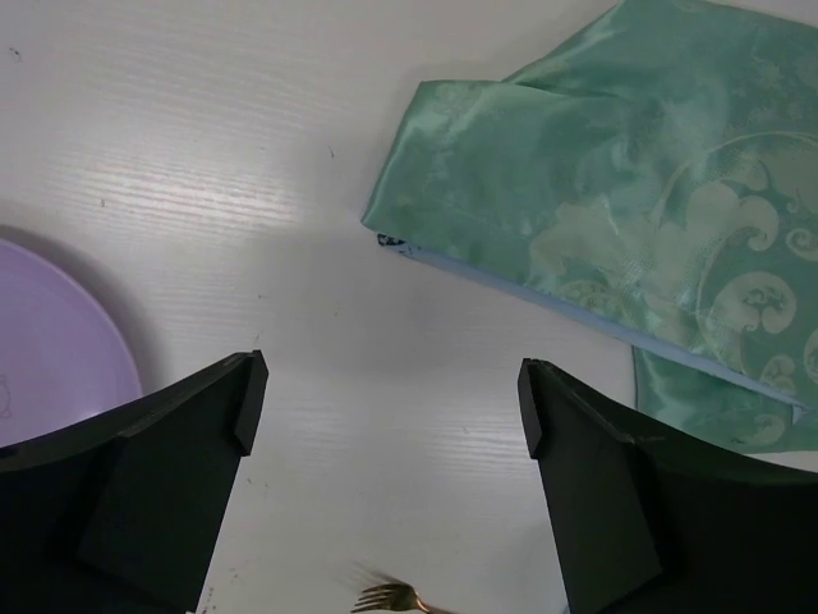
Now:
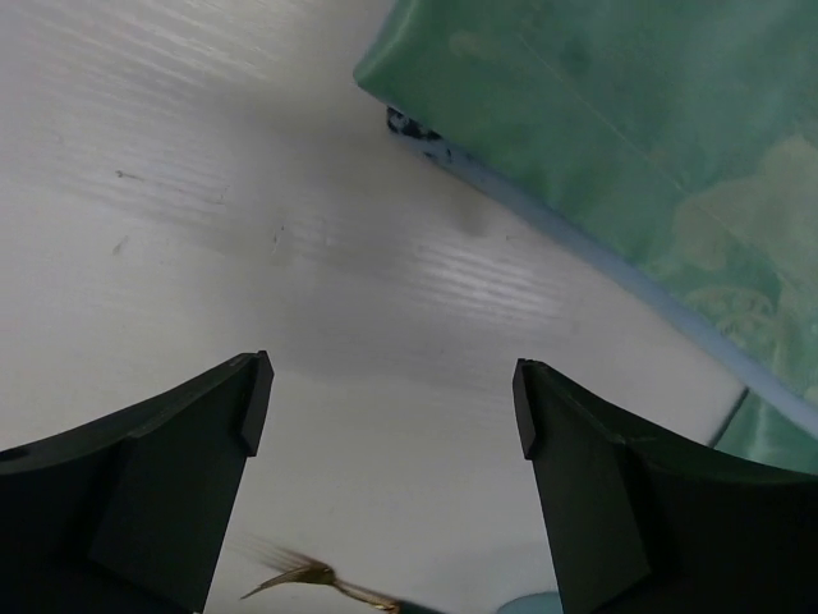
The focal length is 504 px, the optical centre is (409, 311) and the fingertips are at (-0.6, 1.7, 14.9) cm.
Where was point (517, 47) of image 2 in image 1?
[425, 196]
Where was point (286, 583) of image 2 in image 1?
out of view
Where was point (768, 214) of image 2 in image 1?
[574, 240]
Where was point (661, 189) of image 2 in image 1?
[516, 242]
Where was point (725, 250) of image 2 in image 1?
[563, 263]
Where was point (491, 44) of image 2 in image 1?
[414, 197]
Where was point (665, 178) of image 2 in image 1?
[515, 236]
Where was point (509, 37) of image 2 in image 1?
[419, 194]
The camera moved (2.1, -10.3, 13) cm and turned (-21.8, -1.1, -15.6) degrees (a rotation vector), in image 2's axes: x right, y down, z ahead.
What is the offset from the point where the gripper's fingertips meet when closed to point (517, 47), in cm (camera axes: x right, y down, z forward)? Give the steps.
Match in image 1: (425, 196)
Lens distortion: small
Without the rotation = (425, 196) rotated by (21.8, 1.1, 15.6) degrees = (504, -22)
Shift in y = -22 - 47 = -69 px
Pixels from centre = -22 - 311 = -333 px
Depth = (focal length * move down - pixels from centre * move ahead) / shift = (504 * (-10.3) - (-333) * 13) / (-69) = (-5191.2 - (-4329)) / (-69) = -862.2 / (-69) = 12.5 cm
Right of the camera = (x - centre x) * depth / focal length = (517 - 409) * 12.5 / 504 = 2.7 cm
Down from the camera = (y - centre y) * depth / focal length = (47 - 311) * 12.5 / 504 = -6.5 cm
Offset = (right, down, depth) - fingertips = (2.7, -6.5, 12.5) - (-0.6, 1.7, 14.9) = (3.3, -8.2, -2.4) cm
Between the fingers? no
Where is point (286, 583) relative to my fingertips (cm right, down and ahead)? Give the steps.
Match in image 1: out of view, so can't triangulate
Depth by eye ~ 30.0 cm
Right of the camera ~ -7.4 cm
Down from the camera ~ 16.4 cm
Offset = (right, down, depth) - fingertips = (-7.4, 16.4, 30.0) - (-0.6, 1.7, 14.9) = (-6.8, 14.7, 15.1) cm
Between the fingers? no
